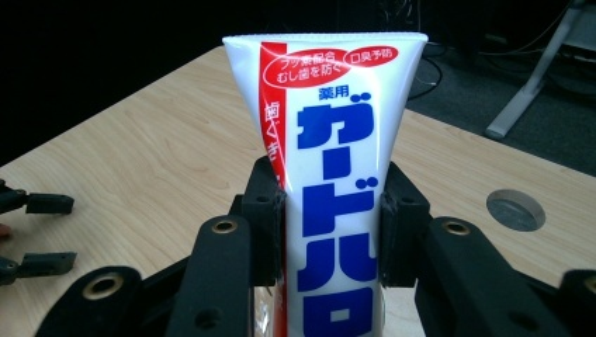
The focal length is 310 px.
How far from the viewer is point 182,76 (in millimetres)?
535

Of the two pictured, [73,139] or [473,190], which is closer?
[473,190]

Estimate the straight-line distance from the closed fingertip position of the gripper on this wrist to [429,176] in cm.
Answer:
25.8

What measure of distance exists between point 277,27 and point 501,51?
1.184 metres

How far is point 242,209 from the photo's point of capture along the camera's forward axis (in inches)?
3.03

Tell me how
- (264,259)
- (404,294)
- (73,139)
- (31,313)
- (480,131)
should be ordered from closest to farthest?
1. (264,259)
2. (404,294)
3. (31,313)
4. (73,139)
5. (480,131)

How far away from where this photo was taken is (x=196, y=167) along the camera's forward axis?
0.379 meters

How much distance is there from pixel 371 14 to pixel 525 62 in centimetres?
81.7

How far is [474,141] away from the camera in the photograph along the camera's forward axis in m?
0.360

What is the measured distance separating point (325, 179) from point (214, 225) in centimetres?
3.1

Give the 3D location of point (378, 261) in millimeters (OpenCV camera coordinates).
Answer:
(23, 26, 86)

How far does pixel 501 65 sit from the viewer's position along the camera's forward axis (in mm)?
1559

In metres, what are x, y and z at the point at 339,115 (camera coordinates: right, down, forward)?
(0.011, -0.014, 0.082)

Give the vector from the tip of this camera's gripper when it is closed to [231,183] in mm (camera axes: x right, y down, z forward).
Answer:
(-86, 11, 243)

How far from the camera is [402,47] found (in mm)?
83

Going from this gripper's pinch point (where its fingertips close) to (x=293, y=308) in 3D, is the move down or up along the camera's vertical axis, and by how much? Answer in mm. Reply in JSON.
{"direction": "down", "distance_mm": 33}

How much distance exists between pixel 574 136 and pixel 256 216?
1.600 m

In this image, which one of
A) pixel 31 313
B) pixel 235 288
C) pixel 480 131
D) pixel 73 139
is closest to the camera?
pixel 235 288

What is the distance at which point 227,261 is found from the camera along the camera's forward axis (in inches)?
2.38

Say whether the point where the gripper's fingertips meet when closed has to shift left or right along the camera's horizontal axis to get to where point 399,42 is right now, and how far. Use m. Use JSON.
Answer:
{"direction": "right", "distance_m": 0.019}

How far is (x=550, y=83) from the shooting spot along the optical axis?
1437 millimetres

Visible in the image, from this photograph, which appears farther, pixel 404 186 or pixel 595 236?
pixel 595 236

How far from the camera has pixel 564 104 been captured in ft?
4.401

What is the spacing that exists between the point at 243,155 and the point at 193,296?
0.339 metres

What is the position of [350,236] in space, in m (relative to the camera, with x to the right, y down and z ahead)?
(0.015, 0.019, 0.084)

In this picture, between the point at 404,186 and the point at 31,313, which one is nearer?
the point at 404,186

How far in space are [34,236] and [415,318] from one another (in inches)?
15.69
